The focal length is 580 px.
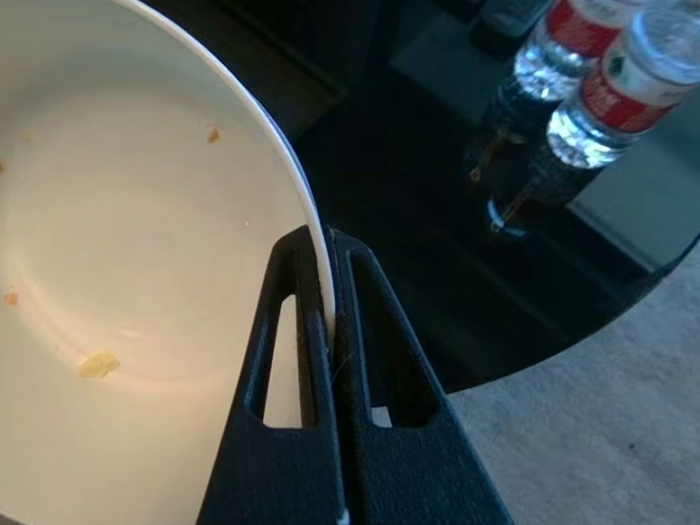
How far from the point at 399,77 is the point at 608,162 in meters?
0.189

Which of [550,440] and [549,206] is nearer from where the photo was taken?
[549,206]

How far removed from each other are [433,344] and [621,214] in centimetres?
20.4

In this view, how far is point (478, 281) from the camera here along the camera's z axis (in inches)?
18.54

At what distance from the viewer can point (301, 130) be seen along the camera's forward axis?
1.609 feet

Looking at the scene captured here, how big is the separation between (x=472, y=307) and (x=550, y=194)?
12.8cm

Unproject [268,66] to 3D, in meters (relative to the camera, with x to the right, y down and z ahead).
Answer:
(-0.073, -0.173, 0.507)

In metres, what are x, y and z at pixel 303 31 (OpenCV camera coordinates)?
(-0.045, -0.214, 0.538)

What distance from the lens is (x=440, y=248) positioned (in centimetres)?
47.7

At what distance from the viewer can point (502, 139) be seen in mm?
527

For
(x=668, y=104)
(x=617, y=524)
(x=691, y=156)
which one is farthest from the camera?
(x=617, y=524)

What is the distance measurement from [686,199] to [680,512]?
1.885 feet

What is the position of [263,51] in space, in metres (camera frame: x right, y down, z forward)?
(-0.078, -0.187, 0.512)

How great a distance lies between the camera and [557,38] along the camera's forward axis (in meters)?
0.484

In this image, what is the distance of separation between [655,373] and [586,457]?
190 millimetres

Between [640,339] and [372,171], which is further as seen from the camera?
[640,339]

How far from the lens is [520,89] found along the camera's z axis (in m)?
0.533

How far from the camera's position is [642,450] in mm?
917

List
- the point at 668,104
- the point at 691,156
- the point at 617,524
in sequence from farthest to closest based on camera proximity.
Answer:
the point at 617,524, the point at 691,156, the point at 668,104

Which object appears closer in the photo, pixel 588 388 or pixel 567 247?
pixel 567 247

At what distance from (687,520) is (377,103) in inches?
30.36

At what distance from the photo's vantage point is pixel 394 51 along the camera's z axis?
1.787ft

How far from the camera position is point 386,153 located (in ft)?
1.649
